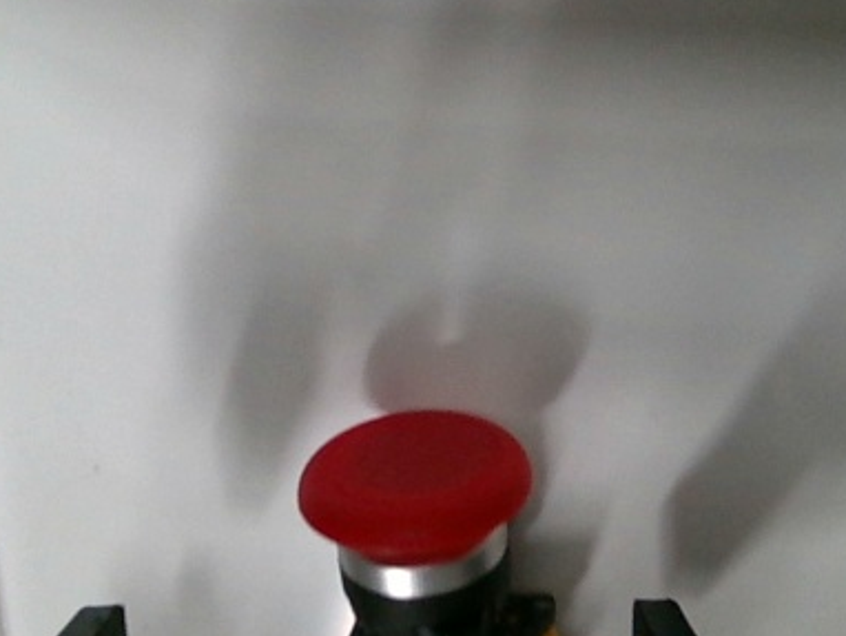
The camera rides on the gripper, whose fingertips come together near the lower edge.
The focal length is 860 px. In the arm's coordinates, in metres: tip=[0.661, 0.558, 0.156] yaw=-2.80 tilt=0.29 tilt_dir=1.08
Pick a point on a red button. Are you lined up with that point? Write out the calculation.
Red button: at (417, 504)
Where the gripper would land: (380, 619)
Gap right in the picture ≈ 0.012 m
Gap up in the picture ≈ 0.037 m
Picture right, in the arm's axes = (cos(yaw), sin(yaw)) = (cos(-2.80), sin(-2.80)) = (-0.942, -0.335)
Picture up, in the arm's axes = (-sin(yaw), cos(yaw)) = (0.335, -0.942)
Move = gap right * picture right + gap up * picture up = 0.012 * (-0.942, -0.335) + 0.037 * (0.335, -0.942) = (0.001, -0.039) m
Goal = tip + move = (0.661, 0.558) + (0.001, -0.039) = (0.662, 0.519) m
Distance to move = sqrt(0.001^2 + (-0.039)^2) = 0.039 m
Lined up (within 0.02 m)? 0.039 >= 0.02, so no
